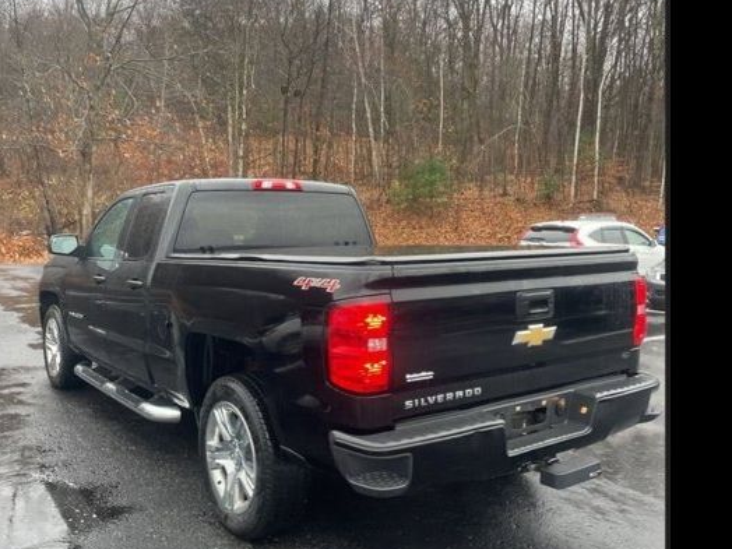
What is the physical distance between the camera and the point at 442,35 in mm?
29198

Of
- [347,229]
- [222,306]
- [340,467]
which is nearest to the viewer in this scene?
[340,467]

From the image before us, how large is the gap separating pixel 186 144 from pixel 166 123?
2157mm

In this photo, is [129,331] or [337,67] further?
[337,67]

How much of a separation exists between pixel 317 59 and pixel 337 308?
2706 cm

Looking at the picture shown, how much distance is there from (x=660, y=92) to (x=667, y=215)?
27.7 metres

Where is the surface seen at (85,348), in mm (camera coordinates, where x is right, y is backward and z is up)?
(-2334, -5676, -617)

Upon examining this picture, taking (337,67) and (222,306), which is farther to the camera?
(337,67)

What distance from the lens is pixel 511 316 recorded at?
11.0 feet

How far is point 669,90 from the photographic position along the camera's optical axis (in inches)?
65.7

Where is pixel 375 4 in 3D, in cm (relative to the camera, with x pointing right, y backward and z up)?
(37, -2868, 1111)

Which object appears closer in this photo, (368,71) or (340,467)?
(340,467)

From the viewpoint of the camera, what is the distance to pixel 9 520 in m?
3.74

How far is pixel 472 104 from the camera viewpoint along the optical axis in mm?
28297

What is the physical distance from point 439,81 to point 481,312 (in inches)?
1065

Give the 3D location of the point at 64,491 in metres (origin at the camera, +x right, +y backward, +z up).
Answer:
(-1.84, -4.15, -1.32)

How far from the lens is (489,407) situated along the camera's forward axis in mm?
3228

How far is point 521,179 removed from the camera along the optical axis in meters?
27.5

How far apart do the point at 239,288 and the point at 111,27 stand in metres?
18.8

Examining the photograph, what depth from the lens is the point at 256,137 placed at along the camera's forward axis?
28.1m

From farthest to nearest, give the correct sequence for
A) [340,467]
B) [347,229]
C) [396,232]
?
1. [396,232]
2. [347,229]
3. [340,467]

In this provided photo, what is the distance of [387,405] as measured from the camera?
9.67ft

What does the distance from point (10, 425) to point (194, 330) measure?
8.54 feet
